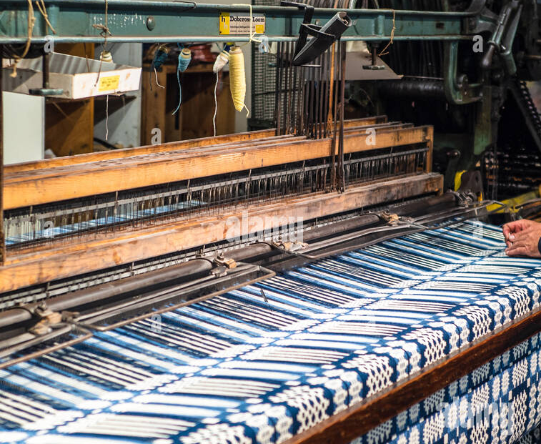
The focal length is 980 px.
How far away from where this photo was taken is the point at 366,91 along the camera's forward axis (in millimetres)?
3783

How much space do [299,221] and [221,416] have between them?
127cm

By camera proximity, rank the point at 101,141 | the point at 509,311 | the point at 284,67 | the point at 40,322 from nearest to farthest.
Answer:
the point at 40,322, the point at 509,311, the point at 284,67, the point at 101,141

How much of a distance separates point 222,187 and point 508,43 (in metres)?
1.47

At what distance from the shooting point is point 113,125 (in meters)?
6.53

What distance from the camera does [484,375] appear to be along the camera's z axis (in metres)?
2.52

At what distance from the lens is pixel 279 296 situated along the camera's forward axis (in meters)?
2.44

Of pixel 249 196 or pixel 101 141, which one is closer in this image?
pixel 249 196

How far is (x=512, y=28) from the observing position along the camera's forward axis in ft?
12.2

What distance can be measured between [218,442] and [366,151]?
1972 mm

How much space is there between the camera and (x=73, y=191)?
225 cm

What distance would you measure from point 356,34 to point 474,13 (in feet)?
2.66

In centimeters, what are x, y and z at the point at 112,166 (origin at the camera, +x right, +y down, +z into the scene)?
(-39, -14, 241)

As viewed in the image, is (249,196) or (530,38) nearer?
(249,196)

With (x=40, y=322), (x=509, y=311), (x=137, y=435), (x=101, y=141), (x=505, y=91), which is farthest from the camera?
(x=101, y=141)

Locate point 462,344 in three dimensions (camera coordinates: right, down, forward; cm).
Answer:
(45, 29, 231)

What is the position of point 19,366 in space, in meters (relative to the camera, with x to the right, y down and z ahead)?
(-0.47, 0.27, 1.84)

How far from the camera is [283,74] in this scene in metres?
3.09

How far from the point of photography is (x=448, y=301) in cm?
250

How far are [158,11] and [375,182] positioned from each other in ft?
3.96

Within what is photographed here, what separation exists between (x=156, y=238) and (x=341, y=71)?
981mm

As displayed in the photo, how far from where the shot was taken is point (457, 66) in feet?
12.2

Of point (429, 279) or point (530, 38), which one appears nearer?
point (429, 279)
